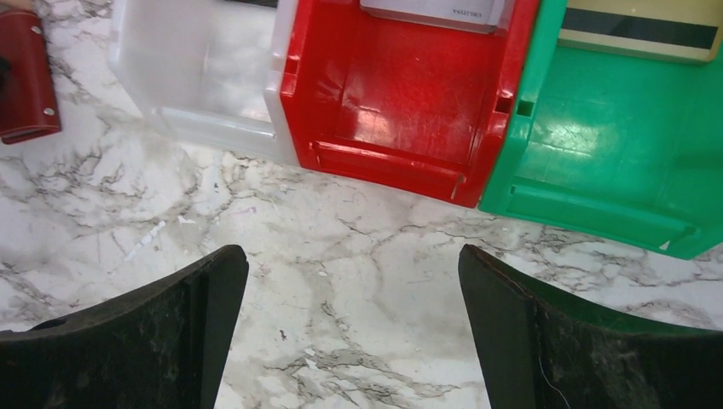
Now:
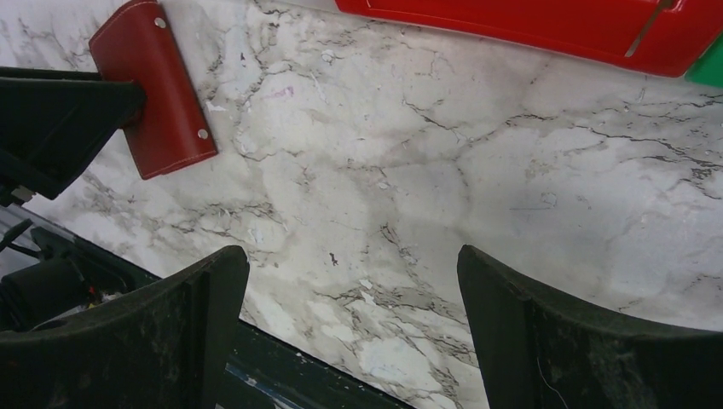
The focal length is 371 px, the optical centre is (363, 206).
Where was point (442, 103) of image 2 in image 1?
[361, 218]
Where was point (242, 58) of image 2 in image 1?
[215, 186]
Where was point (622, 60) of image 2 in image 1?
[450, 200]
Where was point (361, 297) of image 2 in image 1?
[306, 364]
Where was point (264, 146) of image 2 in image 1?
hidden
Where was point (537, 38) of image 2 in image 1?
[410, 188]
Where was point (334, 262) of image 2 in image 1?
[283, 338]
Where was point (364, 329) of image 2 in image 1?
[308, 392]
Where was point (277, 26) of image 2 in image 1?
[246, 167]
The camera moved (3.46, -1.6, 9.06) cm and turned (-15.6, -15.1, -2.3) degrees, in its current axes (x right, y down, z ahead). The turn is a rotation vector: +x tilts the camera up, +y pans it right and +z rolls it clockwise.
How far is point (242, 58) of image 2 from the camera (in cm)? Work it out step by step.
Same point in image 1: (215, 186)
Lens distortion: small
With the camera's turn undone = (215, 186) rotated by (15.6, 15.1, 2.3) degrees = (318, 81)
Disparity in x = 318 − 242 = 76 px
Pixels from centre = 318 − 363 = -45 px
Depth = (focal length × move right − pixels from centre × move ahead) ÷ disparity = (371 × 3.46 − (-45) × 9.06) ÷ 76 = (1283.66 − (-407.7)) ÷ 76 = 1691.36 ÷ 76 = 22.3 cm
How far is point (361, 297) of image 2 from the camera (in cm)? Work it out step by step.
Same point in image 1: (306, 364)
Lens distortion: small
With the camera's turn undone = (306, 364) rotated by (15.6, 15.1, 2.3) degrees = (402, 253)
Disparity in y = 253 − 297 = -44 px
Pixels from centre = 253 − 206 = 47 px
Depth = (focal length × move down − pixels from centre × move ahead) ÷ disparity = (371 × (-1.6) − 47 × 9.06) ÷ (-44) = (-593.6 − 425.82) ÷ (-44) = -1019.42 ÷ (-44) = 23.2 cm
